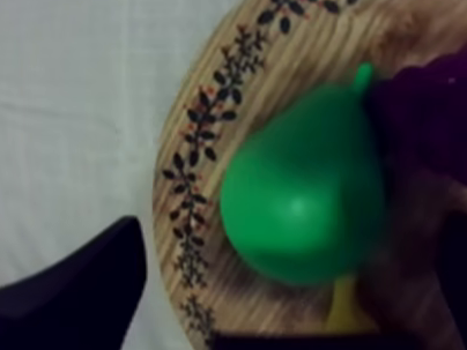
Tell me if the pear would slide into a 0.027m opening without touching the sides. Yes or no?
No
